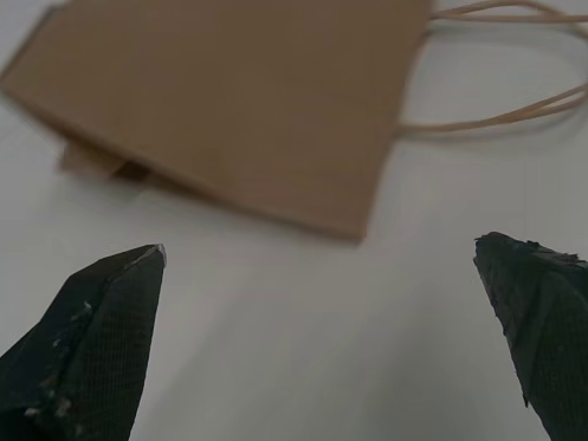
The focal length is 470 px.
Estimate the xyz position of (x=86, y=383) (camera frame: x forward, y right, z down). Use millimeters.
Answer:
(64, -28, 22)

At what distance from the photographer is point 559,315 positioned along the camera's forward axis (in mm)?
72

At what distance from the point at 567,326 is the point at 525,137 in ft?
0.496

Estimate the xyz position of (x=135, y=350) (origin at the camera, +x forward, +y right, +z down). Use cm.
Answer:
(8.2, -2.8, 2.3)

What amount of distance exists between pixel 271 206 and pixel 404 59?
98 millimetres

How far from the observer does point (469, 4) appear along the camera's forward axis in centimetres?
24.6

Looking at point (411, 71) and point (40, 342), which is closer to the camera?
point (40, 342)

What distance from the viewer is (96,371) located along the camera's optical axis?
0.066 metres

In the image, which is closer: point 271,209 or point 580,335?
point 580,335

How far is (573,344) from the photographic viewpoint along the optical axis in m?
0.069

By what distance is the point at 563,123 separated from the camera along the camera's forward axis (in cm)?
20.0

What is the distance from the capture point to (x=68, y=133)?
0.594ft

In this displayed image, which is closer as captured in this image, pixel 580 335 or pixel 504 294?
pixel 580 335

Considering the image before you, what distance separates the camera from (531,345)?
80mm

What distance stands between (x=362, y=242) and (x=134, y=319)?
116 mm

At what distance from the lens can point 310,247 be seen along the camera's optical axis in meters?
0.185

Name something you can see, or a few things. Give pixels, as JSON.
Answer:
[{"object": "bag", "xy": [245, 66]}]

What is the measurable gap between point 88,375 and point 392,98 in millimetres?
178
